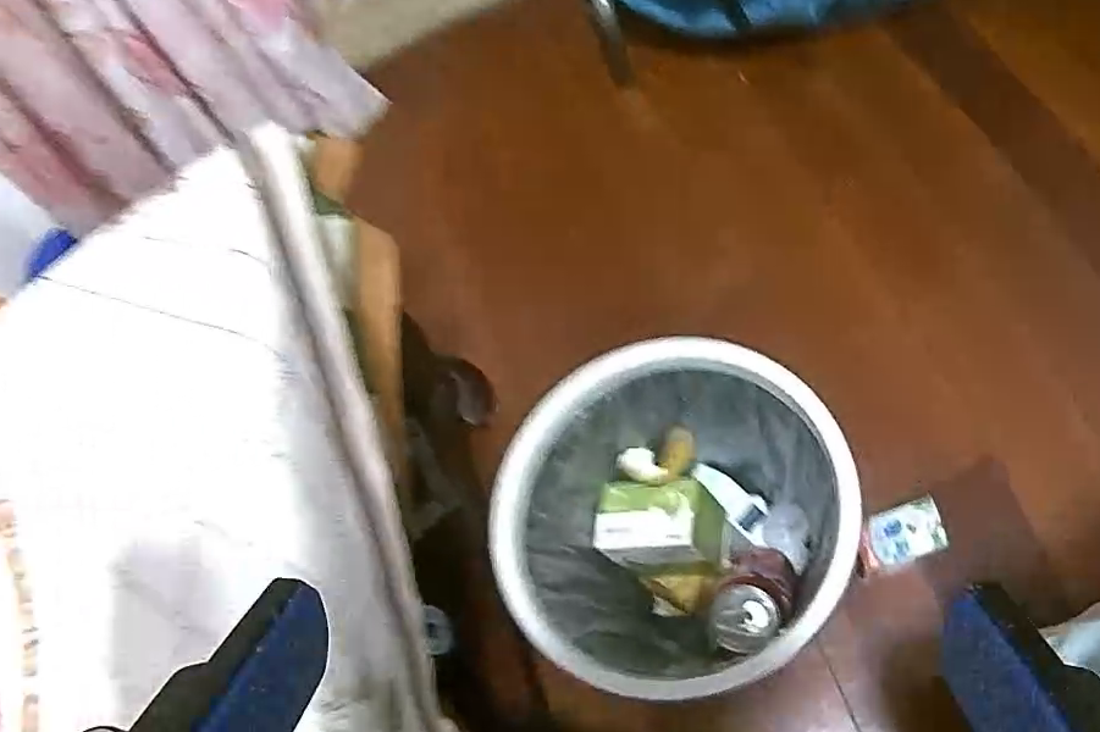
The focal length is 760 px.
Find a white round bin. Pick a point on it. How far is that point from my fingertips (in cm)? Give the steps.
Where the fingertips would meet: pixel (635, 582), depth ≈ 12.9 cm
White round bin: pixel (580, 609), depth ≈ 53.6 cm
Forward = object depth - fingertip depth = 53.6 - 12.9 = 40.7 cm
Right of the fingertips ≈ -3.7 cm
Down from the fingertips ≈ 13.6 cm
Straight-line distance = sqrt(forward^2 + right^2 + down^2) = sqrt(40.7^2 + (-3.7)^2 + 13.6^2) = 43.1 cm
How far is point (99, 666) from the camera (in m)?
0.34
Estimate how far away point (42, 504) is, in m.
0.41
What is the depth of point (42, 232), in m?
1.14
